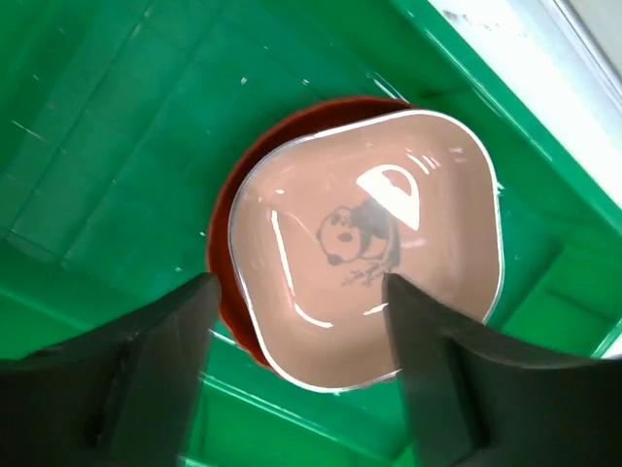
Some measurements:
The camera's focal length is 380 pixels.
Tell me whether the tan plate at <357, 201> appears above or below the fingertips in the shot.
Above.
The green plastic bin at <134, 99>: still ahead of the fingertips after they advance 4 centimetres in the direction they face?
Yes.
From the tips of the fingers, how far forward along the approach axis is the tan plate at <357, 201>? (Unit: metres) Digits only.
0.078
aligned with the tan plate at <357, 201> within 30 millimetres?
No.
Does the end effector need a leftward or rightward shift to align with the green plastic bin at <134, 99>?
left
